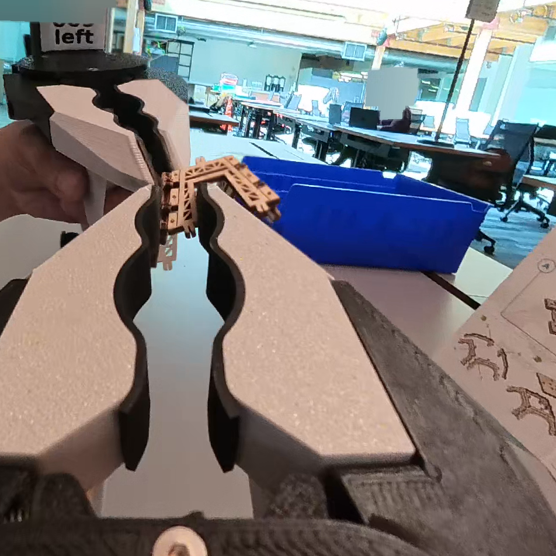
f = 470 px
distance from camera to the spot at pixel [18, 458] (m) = 0.06
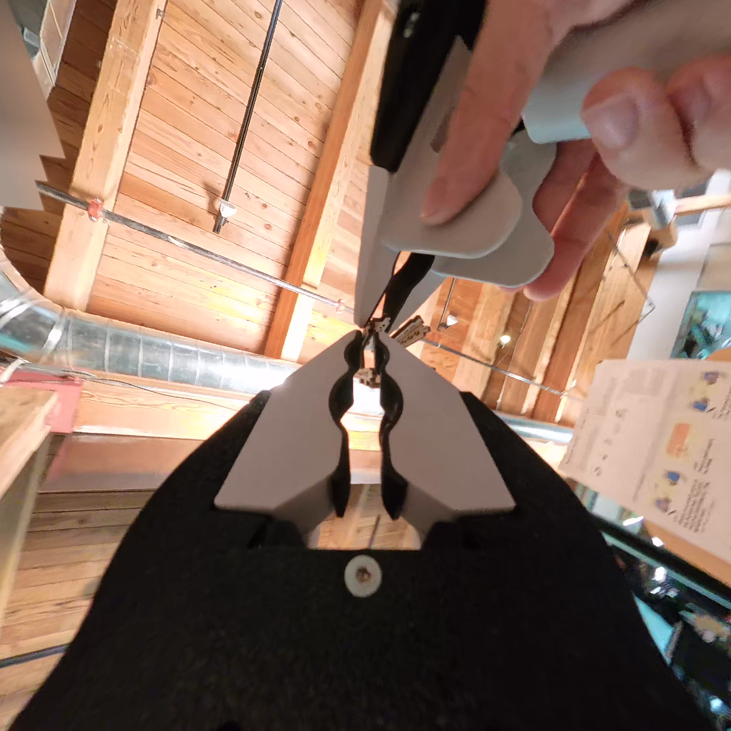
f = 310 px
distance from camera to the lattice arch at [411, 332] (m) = 0.15
